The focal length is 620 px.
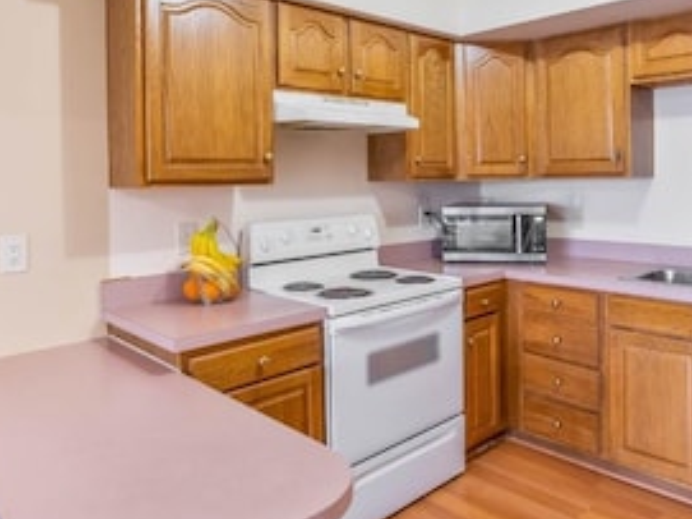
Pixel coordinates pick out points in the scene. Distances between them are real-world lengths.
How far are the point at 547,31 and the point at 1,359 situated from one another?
258cm

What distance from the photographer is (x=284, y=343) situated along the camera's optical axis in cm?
220

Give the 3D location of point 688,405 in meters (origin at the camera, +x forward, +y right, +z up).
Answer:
(2.34, 1.35, -0.56)

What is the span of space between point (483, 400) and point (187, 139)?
1.74 m

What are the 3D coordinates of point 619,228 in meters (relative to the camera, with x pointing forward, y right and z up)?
(3.04, 1.42, 0.16)

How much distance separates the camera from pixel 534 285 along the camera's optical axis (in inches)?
111

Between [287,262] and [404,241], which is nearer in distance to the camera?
[287,262]

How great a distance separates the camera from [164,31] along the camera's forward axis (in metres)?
2.09

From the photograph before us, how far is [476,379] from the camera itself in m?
2.85

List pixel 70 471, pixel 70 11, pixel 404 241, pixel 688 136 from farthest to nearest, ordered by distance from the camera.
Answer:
pixel 404 241
pixel 688 136
pixel 70 11
pixel 70 471

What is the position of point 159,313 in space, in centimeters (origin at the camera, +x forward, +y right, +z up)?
(231, -63, -17)

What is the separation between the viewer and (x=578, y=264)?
3034 mm

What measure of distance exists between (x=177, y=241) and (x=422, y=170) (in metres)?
1.16

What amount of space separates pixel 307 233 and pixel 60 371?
1159mm

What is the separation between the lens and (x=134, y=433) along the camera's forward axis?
1430 mm

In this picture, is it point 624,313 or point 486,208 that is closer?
point 624,313

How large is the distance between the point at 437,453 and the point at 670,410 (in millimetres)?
956

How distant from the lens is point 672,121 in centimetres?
276

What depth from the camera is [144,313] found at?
7.62 ft

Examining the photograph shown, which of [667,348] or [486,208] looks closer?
[667,348]

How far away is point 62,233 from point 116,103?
0.48 metres

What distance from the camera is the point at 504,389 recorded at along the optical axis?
9.88 feet

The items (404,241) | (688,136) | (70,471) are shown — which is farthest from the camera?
(404,241)
